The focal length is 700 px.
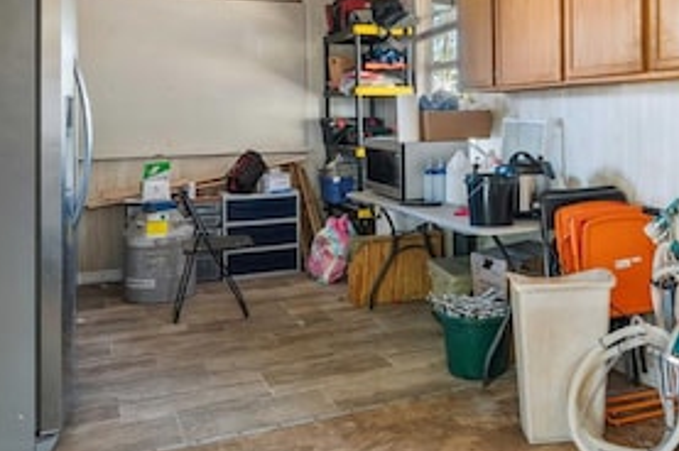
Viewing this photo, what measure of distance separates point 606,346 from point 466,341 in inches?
33.9

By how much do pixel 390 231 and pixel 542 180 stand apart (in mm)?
1983

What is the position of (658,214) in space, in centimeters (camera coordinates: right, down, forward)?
(149, -5, 307)

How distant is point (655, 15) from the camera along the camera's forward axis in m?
2.62

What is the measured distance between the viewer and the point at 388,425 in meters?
3.18

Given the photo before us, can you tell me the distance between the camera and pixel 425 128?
4.70 metres

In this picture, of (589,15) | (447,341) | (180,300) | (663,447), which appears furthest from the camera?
(180,300)

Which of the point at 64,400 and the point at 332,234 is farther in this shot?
the point at 332,234

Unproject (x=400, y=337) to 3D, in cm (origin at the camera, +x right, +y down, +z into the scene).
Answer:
(40, 66, 433)

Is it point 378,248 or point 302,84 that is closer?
point 378,248

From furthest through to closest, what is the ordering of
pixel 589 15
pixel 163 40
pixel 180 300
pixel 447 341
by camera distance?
pixel 163 40
pixel 180 300
pixel 447 341
pixel 589 15

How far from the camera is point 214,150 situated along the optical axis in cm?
634

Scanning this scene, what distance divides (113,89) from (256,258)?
181 centimetres

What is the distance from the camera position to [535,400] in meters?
2.90

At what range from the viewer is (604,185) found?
359 cm

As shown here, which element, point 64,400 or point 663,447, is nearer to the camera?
point 663,447

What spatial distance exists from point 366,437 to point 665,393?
125 centimetres

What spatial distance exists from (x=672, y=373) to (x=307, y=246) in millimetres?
4189

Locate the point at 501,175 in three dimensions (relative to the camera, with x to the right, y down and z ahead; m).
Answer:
(0.88, -0.27, 3.63)

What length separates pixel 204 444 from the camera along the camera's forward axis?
3.16m

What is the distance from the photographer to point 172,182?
6186 mm

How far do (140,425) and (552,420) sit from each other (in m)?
1.81

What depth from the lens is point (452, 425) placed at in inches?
124
